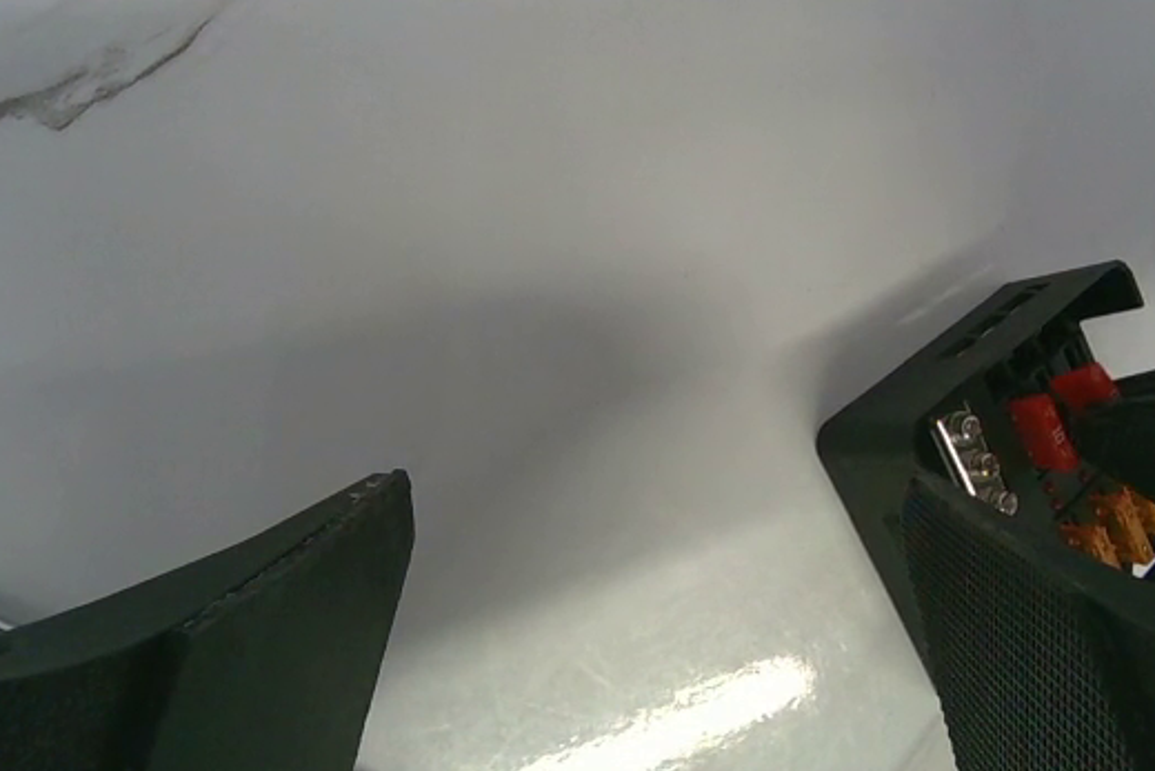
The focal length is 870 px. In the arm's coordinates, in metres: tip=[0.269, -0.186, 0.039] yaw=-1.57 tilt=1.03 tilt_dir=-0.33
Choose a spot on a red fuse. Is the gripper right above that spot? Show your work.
Red fuse: pixel (1033, 414)
Where the gripper would land: (548, 477)
Gap right in the image ~ 0.105 m
Gap up in the image ~ 0.013 m
Image right, in the arm's axes = (cos(yaw), sin(yaw)) = (cos(-1.57), sin(-1.57)) = (0.001, -1.000)
Image up, in the arm's axes = (-sin(yaw), cos(yaw)) = (1.000, 0.001)
Move = gap right * image right + gap up * image up = 0.105 * (0.001, -1.000) + 0.013 * (1.000, 0.001) = (0.013, -0.105) m
Goal = tip + move = (0.269, -0.186) + (0.013, -0.105) = (0.282, -0.291) m
Distance to move = sqrt(0.013**2 + (-0.105)**2) = 0.106 m
Lined up (within 0.02 m)? 0.106 >= 0.02, so no
